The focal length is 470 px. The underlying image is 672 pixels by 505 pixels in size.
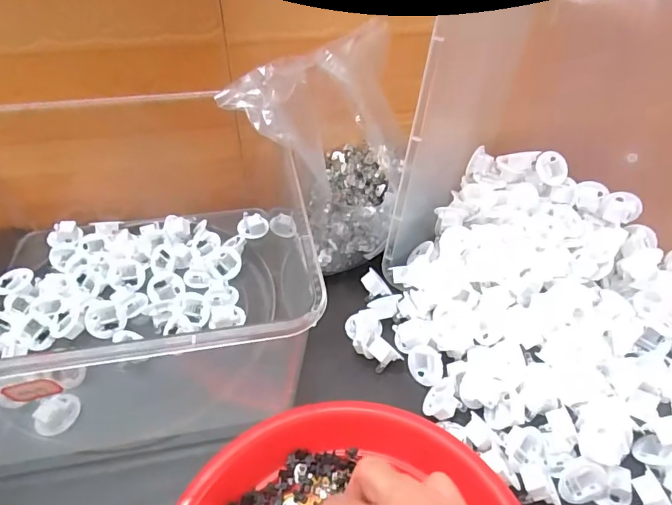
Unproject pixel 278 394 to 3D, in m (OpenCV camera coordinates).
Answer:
(-0.047, 0.117, 0.391)

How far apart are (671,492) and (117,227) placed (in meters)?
0.53

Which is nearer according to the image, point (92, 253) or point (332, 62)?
point (332, 62)

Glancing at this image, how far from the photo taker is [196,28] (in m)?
0.44

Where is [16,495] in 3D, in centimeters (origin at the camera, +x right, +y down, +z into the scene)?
(-22.4, 17.0, 33.2)

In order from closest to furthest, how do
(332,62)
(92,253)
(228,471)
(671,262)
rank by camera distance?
1. (228,471)
2. (332,62)
3. (671,262)
4. (92,253)

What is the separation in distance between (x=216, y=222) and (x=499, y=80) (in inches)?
12.61

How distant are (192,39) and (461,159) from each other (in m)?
0.28

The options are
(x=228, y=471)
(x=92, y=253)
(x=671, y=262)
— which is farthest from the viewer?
(x=92, y=253)

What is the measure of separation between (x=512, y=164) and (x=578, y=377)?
21.4 cm

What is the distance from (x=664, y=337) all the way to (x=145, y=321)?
461mm

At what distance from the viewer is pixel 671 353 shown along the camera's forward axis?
405mm

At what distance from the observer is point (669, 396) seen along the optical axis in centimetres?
35.7

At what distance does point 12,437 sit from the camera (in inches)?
14.00

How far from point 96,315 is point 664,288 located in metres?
0.50

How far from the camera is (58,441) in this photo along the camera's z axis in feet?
1.17

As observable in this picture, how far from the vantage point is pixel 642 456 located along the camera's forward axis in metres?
0.34

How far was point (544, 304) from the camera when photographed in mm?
410

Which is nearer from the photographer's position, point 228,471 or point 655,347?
point 228,471

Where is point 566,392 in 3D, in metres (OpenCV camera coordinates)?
(0.175, 0.106, 0.359)

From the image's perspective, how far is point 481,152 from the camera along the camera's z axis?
475 mm

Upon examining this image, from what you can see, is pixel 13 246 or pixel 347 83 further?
pixel 13 246

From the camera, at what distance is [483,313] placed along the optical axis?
1.349ft
